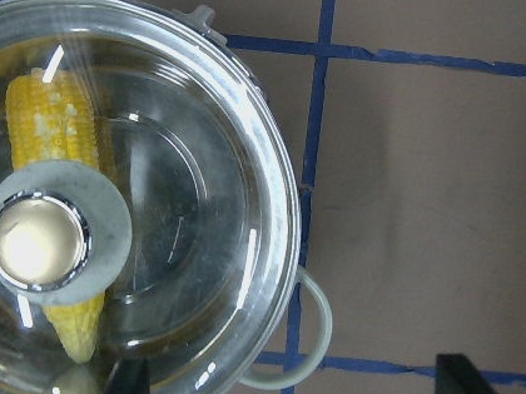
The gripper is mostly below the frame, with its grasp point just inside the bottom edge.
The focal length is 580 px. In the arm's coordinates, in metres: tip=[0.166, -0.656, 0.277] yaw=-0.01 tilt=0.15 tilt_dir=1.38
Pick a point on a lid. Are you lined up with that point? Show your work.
Lid: pixel (73, 199)
Where the gripper would land: (264, 288)
Error right in the image: about -0.089 m
Error up in the image: about 0.050 m
Image right, in the arm's axes = (cos(yaw), sin(yaw)) = (cos(-0.01), sin(-0.01)) = (1.000, -0.010)
Image up, in the arm's axes = (-sin(yaw), cos(yaw)) = (0.010, 1.000)
Move = error right * image right + error up * image up = -0.089 * (1.000, -0.010) + 0.050 * (0.010, 1.000) = (-0.088, 0.051) m
New position = tip + move = (0.166, -0.656) + (-0.088, 0.051) = (0.078, -0.605) m
Length of the move = sqrt((-0.088)^2 + 0.051^2) = 0.102 m
Lined up (within 0.02 m)? 0.102 >= 0.02, so no
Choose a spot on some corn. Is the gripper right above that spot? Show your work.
Corn: pixel (50, 114)
Where the gripper would land: (264, 288)
Error right in the image: about -0.124 m
Error up in the image: about 0.101 m
Image right, in the arm's axes = (cos(yaw), sin(yaw)) = (cos(-0.01), sin(-0.01)) = (1.000, -0.010)
Image up, in the arm's axes = (-sin(yaw), cos(yaw)) = (0.010, 1.000)
Move = error right * image right + error up * image up = -0.124 * (1.000, -0.010) + 0.101 * (0.010, 1.000) = (-0.123, 0.102) m
New position = tip + move = (0.166, -0.656) + (-0.123, 0.102) = (0.043, -0.554) m
Length of the move = sqrt((-0.123)^2 + 0.102^2) = 0.160 m
Lined up (within 0.02 m)? 0.160 >= 0.02, so no
